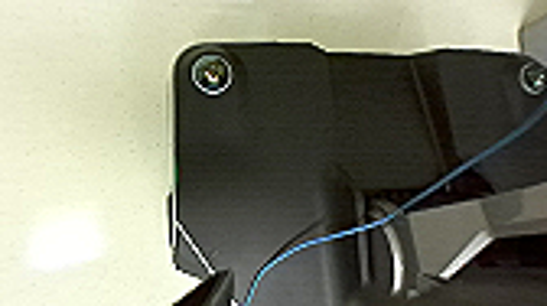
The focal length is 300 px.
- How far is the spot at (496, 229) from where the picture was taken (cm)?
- 26.9 cm
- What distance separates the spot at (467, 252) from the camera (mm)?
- 284 mm
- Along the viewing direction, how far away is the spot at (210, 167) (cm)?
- 38.4 cm
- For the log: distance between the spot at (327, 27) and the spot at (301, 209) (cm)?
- 55.8 cm
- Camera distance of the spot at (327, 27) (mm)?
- 762 mm
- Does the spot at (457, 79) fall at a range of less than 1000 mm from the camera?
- Yes
